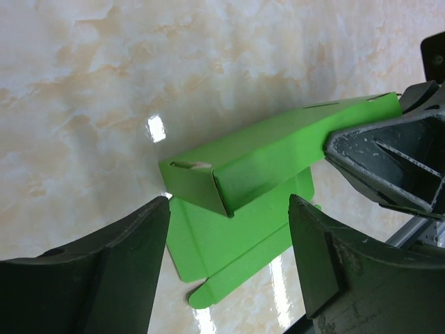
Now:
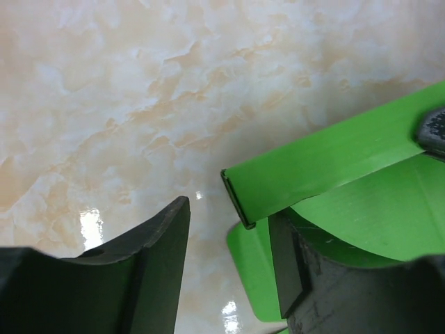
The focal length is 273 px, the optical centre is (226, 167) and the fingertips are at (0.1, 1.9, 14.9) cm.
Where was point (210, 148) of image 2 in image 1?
[136, 129]
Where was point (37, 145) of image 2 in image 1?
out of view
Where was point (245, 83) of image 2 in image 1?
[167, 62]
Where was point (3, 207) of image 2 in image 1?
out of view
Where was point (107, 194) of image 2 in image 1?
[10, 187]
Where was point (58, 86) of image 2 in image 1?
out of view
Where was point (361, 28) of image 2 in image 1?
[260, 26]
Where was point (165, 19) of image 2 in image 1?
out of view
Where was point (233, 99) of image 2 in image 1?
[157, 78]
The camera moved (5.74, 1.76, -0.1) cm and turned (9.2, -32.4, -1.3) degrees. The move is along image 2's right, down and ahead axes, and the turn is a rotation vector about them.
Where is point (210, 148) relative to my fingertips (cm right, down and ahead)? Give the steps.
Same point in image 1: (136, 129)
Lens distortion: small
Without the rotation = (136, 129) rotated by (-9.2, 32.4, 1.3) degrees = (296, 174)
Shift in x = 296 - 210 = 86 px
Pixels from centre = 296 - 226 = 70 px
Depth = (focal length * move right - pixels from centre * move ahead) / shift = (273 * 5.74 - 70 * (-0.1)) / 86 = (1567.02 - (-7)) / 86 = 1574.02 / 86 = 18.3 cm
Right of the camera = (x - centre x) * depth / focal length = (210 - 226) * 18.3 / 273 = -1.1 cm
Down from the camera = (y - centre y) * depth / focal length = (148 - 167) * 18.3 / 273 = -1.3 cm
From the fingertips = (right, down, depth) - fingertips = (-1.1, -1.3, 18.3) - (0.1, 1.9, 14.9) = (-1.2, -3.2, 3.4) cm
Between the fingers? no
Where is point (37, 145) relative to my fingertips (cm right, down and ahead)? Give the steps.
Same point in image 1: out of view, so can't triangulate
Depth ~ 18.0 cm
Right of the camera = (x - centre x) * depth / focal length = (37 - 226) * 18.0 / 273 = -12.5 cm
Down from the camera = (y - centre y) * depth / focal length = (145 - 167) * 18.0 / 273 = -1.5 cm
From the fingertips = (right, down, depth) - fingertips = (-12.5, -1.5, 18.0) - (0.1, 1.9, 14.9) = (-12.6, -3.4, 3.1) cm
Between the fingers? no
